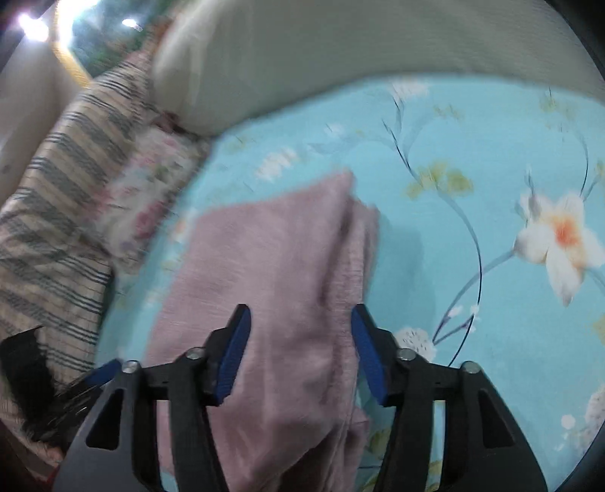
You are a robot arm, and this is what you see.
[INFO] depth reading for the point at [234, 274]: 21.8 centimetres
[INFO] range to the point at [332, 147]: 29.6 centimetres
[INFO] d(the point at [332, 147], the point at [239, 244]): 18.0 centimetres
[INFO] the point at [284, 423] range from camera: 9.9 centimetres
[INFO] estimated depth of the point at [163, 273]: 37.3 centimetres
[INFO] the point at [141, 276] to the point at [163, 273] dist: 10.8 centimetres
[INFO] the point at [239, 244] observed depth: 24.6 centimetres
